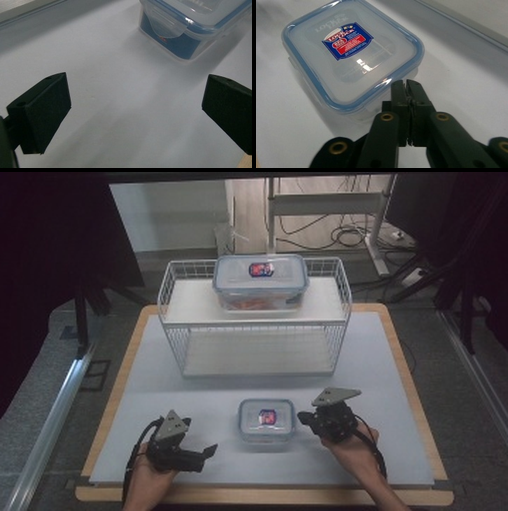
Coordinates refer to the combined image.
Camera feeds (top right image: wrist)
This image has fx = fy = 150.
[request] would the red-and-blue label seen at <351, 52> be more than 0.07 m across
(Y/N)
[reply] N
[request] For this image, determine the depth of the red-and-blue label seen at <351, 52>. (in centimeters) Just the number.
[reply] 12.6
